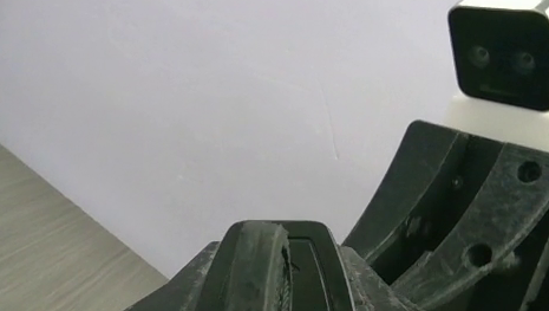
which one closer to camera, the surface at 21,303 or the surface at 442,192? Use a full sentence.
Answer:
Comparing the surface at 21,303 with the surface at 442,192, the nearer to the camera is the surface at 442,192.
How far from the camera would you say the surface at 37,111 is? Use a full sentence.
Answer:
The range from the camera to the surface at 37,111 is 32.5 inches.
Find out if the surface at 48,180 is farther than 10 inches from the camera
Yes or no?
Answer:
Yes.
How far off is the surface at 497,162 from whoever took this picture? Use a full sentence.
Answer:
The surface at 497,162 sits 6.6 inches from the camera.
